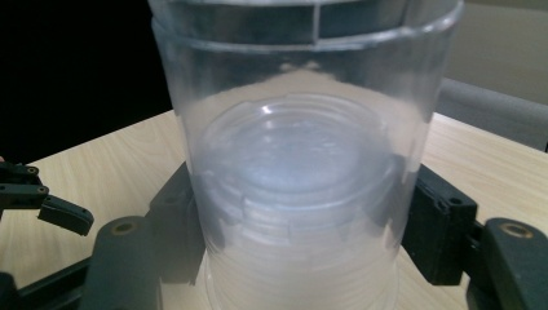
### Based on this photo, what's the distance between pixel (518, 61) and pixel (433, 202)? Measure in metres. Roughly is fine. Return JSON.
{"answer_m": 1.6}

### Checking: how far is pixel (496, 75) from pixel (485, 180)? Measure in metres. Roughly is fine. Return JSON.
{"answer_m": 1.3}

### Is pixel (67, 190) nearer the camera than pixel (513, 96), or is it the reverse? Return JSON.
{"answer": "pixel (67, 190)"}

### Pixel (513, 96) is how far from pixel (499, 80)? Measure in metres. Roughly is fine. Return JSON.
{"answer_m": 0.1}

### How far into the scene is pixel (518, 61), counting from the camera? Measure in metres. Roughly is fine. Return JSON.
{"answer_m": 1.2}

